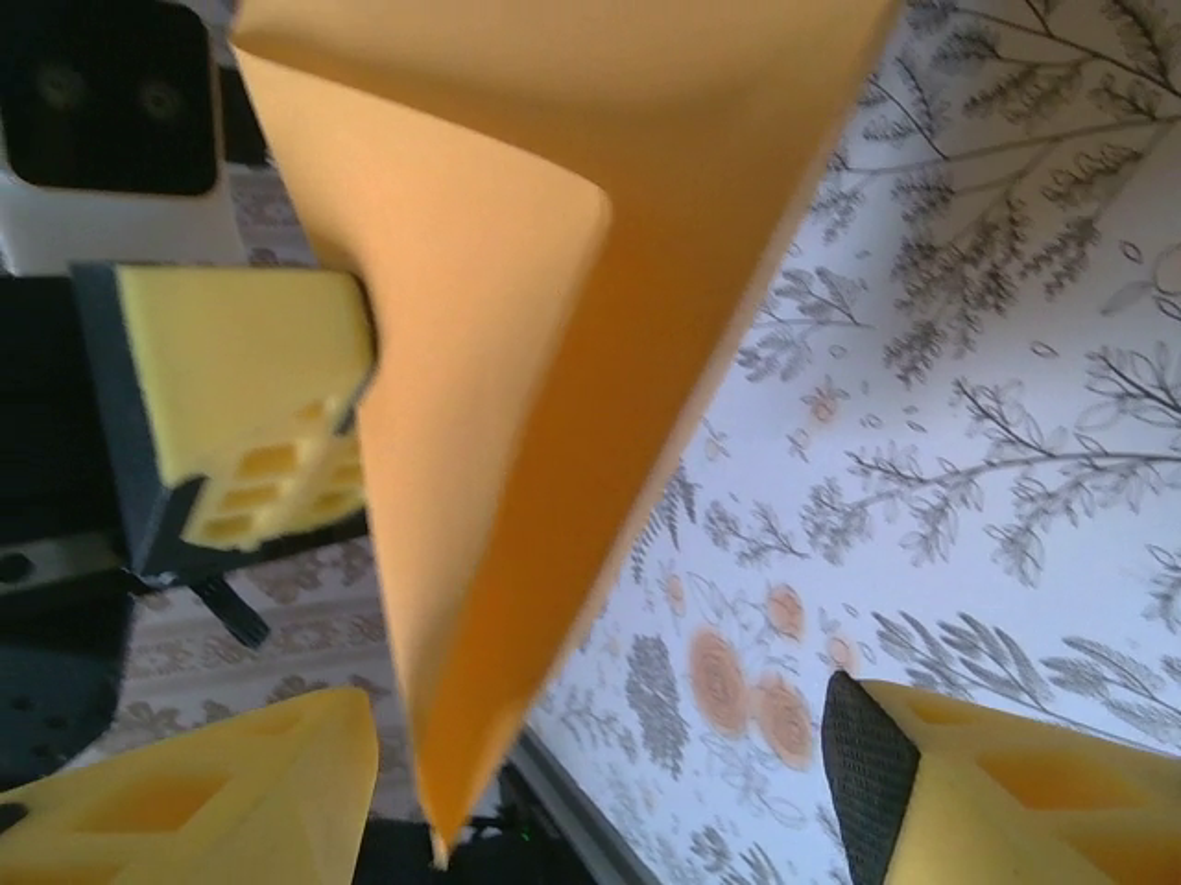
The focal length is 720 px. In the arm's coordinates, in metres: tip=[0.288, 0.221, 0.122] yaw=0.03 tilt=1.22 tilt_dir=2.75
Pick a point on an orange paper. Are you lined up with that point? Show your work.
Orange paper: at (560, 188)
Going straight down, the gripper lands at: (1143, 611)
Gap right in the picture ≈ 0.012 m (measured parallel to the ground, though from here the point appears left of the landing spot)
Gap up in the picture ≈ 0.063 m
Picture right, in the arm's axes = (cos(yaw), sin(yaw)) = (cos(0.03), sin(0.03)) = (1.000, 0.030)
Picture up, in the arm's axes = (-sin(yaw), cos(yaw)) = (-0.030, 1.000)
Move = gap right × picture right + gap up × picture up = 0.012 × (1.000, 0.030) + 0.063 × (-0.030, 1.000) = (0.010, 0.063) m
New position = tip + move = (0.288, 0.221) + (0.010, 0.063) = (0.298, 0.284) m
Distance to move = √(0.010² + 0.063²) = 0.064 m
Lined up (within 0.02 m)? 0.064 ≥ 0.02, so no
